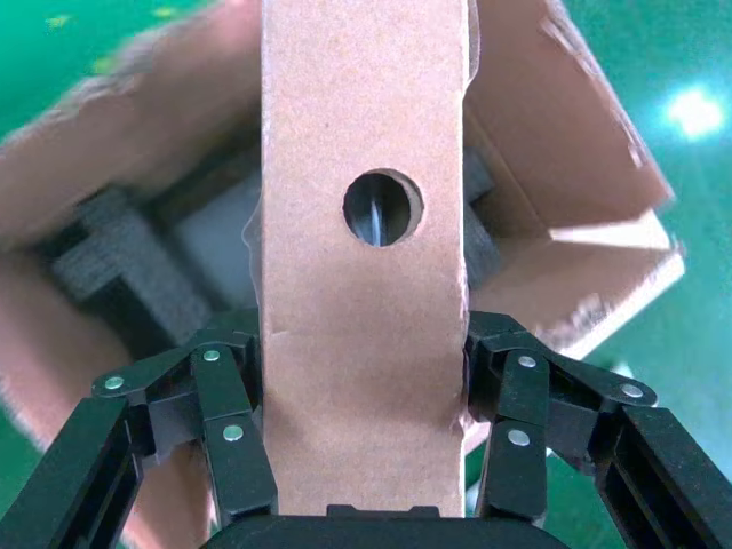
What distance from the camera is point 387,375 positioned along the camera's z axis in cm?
12.6

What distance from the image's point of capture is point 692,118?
2.017 ft

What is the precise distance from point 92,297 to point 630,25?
63.4 centimetres

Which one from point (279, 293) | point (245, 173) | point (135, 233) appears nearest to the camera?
point (279, 293)

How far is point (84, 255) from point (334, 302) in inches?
12.67

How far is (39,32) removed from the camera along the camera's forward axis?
458 mm

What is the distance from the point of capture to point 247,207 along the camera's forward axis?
1.728 feet

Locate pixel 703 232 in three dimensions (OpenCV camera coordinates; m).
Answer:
(0.406, -0.050, 0.629)

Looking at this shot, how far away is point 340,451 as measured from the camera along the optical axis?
12.5 centimetres

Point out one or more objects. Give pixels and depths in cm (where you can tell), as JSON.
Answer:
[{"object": "box", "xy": [361, 332], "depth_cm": 12.5}, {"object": "carton", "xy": [573, 173]}]

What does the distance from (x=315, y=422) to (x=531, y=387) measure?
0.05 meters

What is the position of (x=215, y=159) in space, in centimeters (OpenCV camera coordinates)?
(-15.8, -12.0, 51.1)

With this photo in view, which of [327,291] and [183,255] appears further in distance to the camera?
[183,255]

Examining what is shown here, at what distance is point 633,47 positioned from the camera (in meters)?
0.59

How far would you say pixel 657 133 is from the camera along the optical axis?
1.987 feet

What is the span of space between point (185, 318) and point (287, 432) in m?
0.29

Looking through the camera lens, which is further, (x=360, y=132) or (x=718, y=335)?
(x=718, y=335)

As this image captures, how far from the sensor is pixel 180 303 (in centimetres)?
38.1
